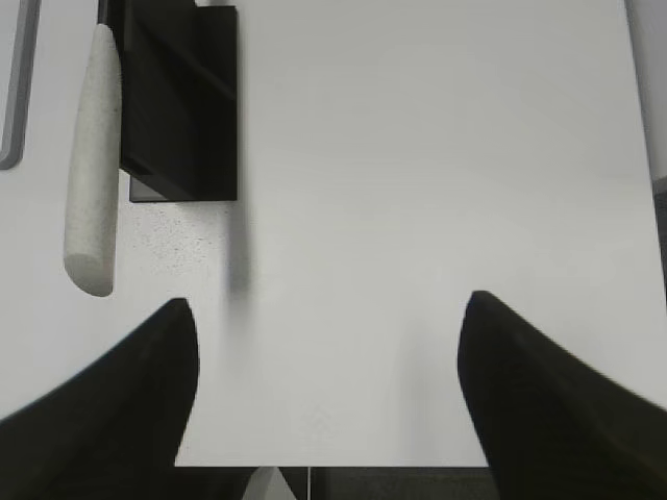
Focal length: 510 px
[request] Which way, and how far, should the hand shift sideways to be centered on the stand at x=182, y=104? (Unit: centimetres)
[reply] Roughly 9.6 centimetres left.
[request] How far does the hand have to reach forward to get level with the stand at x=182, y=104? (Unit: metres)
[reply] About 0.259 metres along the axis.
